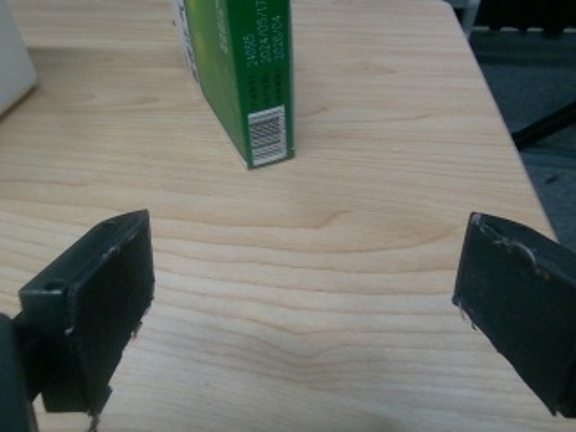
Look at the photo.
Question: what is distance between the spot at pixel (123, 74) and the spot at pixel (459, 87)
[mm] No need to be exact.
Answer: Roughly 250 mm.

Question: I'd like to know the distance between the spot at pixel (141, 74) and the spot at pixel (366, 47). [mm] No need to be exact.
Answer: Roughly 184 mm.

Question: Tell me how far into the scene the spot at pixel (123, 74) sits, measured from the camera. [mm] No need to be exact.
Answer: Roughly 298 mm.

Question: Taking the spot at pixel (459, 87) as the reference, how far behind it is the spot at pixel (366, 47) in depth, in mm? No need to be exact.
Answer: Roughly 51 mm.

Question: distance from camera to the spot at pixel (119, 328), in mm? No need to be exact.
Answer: Roughly 77 mm.

